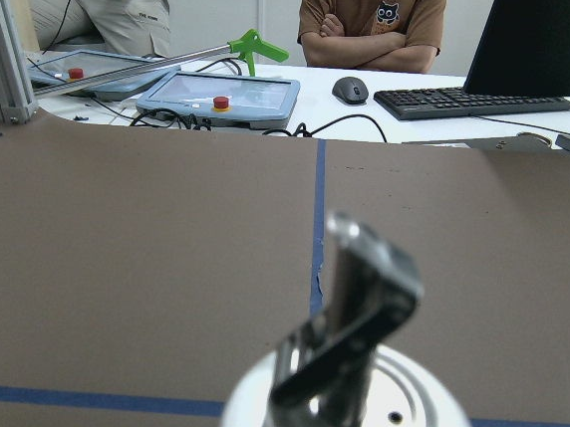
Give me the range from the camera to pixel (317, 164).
Close to 54.3 cm.
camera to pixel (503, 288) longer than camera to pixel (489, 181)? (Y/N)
N
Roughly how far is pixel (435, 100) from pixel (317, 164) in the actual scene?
57.0 cm or so.
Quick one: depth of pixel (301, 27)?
I'd estimate 143.0 cm.
